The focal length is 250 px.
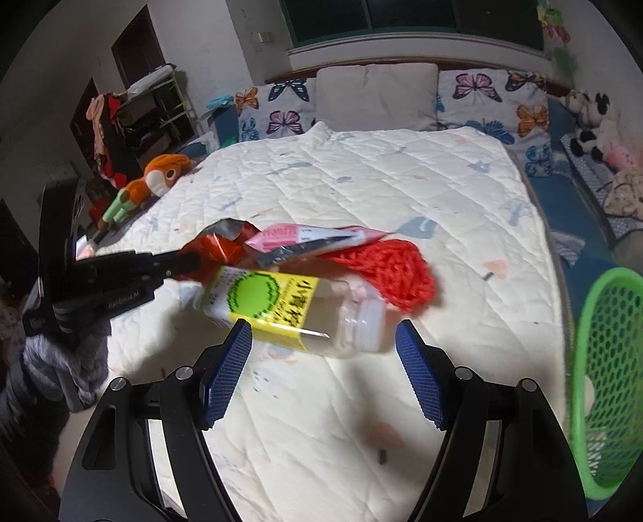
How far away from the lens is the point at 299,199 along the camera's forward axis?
0.352 metres

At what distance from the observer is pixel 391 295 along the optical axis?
6.79 inches

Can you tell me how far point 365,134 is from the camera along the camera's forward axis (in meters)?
0.479

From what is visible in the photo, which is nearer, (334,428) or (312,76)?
(334,428)

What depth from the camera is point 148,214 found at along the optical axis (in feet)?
1.615

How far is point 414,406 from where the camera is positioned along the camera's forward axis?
0.144 metres

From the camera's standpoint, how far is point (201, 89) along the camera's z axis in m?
1.378

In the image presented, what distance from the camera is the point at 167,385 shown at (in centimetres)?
6.4

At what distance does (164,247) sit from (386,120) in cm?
96.9

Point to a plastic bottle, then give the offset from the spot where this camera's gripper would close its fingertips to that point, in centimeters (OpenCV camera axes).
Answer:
(289, 311), offset (-2.5, 0.2, 4.5)

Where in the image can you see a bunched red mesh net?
(390, 269)

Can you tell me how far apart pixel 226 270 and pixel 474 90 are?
3.632ft

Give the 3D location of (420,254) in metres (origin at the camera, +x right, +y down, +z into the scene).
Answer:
(0.075, -0.003, 0.183)

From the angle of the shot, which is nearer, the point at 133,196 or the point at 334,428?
the point at 334,428

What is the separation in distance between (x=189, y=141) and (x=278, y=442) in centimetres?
216.3

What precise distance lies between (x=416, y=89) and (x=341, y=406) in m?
1.119

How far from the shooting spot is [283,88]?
1026 mm

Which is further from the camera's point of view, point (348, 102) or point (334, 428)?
point (348, 102)

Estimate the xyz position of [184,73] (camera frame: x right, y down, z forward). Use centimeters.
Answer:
(-107.7, -142.9, 127.4)
